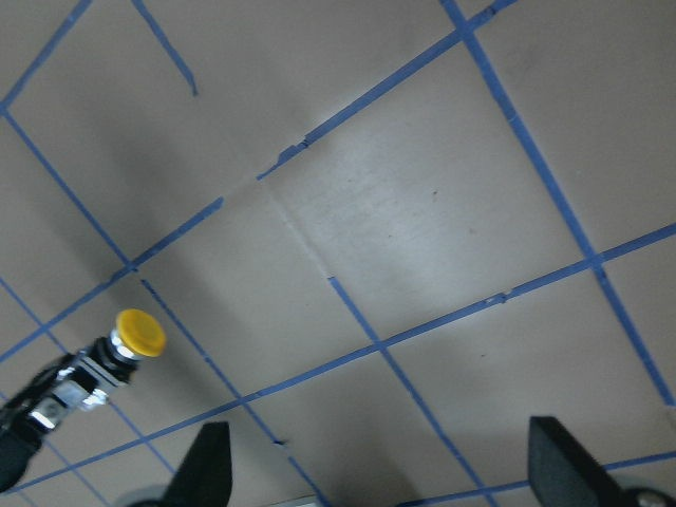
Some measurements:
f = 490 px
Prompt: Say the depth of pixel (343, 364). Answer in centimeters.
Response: 60.5 cm.

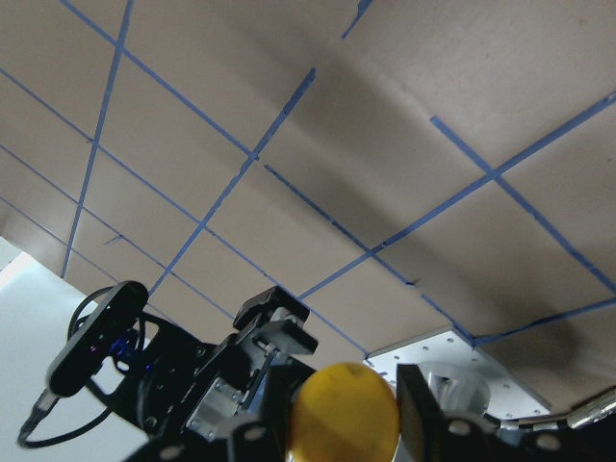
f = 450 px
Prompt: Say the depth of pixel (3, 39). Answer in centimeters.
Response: 71.7 cm.

